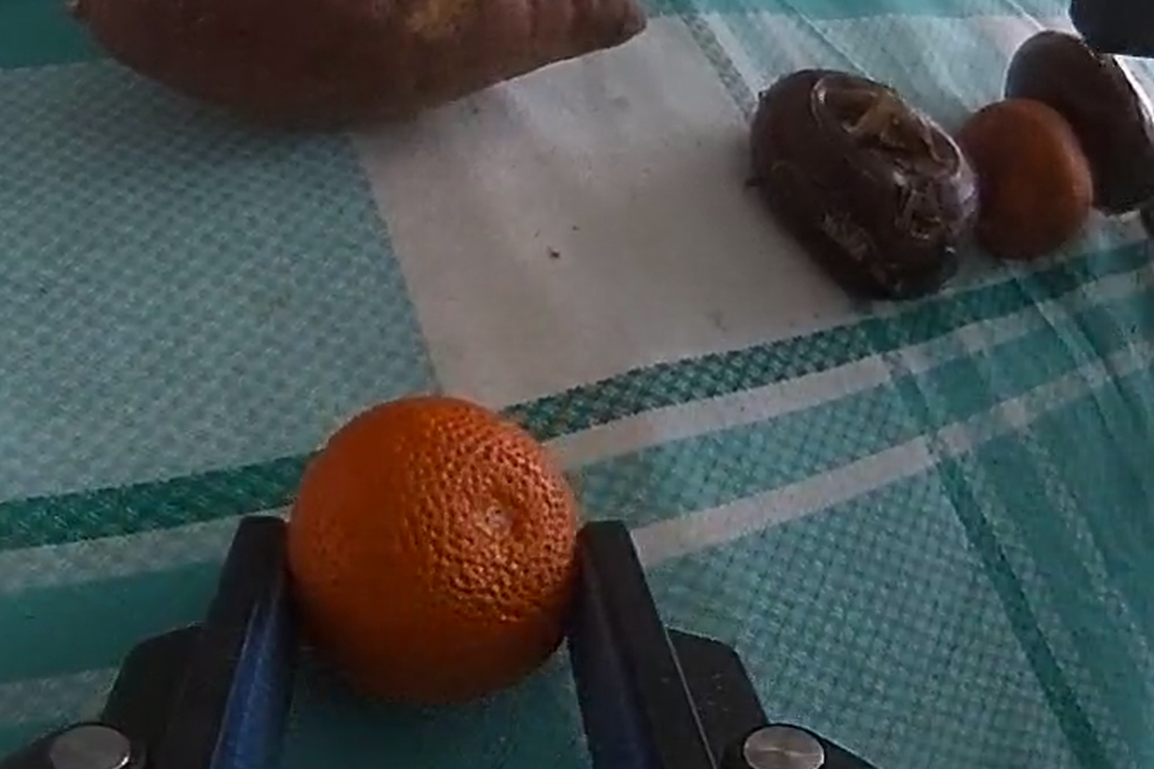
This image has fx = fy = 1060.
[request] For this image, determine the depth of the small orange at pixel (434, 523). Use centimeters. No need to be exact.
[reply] 11 cm.
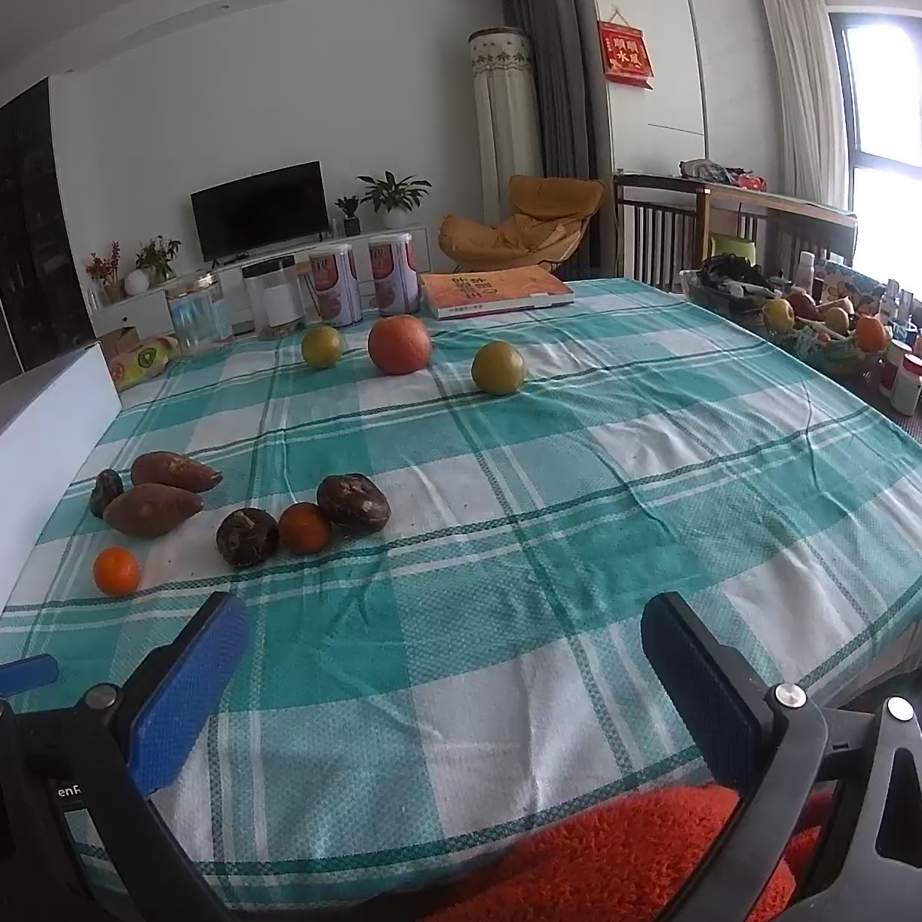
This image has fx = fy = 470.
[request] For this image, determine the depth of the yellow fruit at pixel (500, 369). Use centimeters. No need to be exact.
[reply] 40 cm.
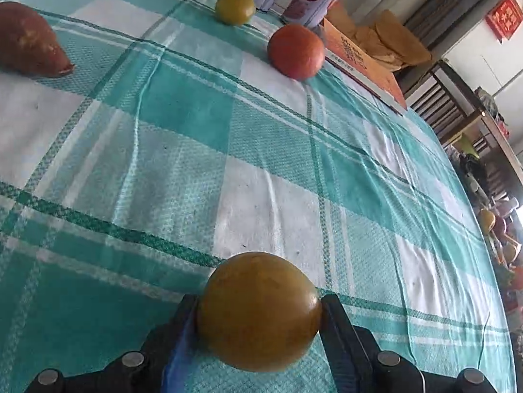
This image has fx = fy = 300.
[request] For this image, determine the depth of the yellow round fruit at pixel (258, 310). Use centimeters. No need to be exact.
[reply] 10 cm.
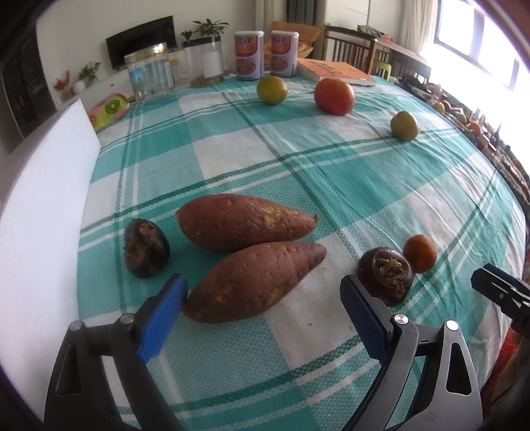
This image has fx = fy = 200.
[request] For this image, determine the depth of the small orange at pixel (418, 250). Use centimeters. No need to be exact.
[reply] 12 cm.
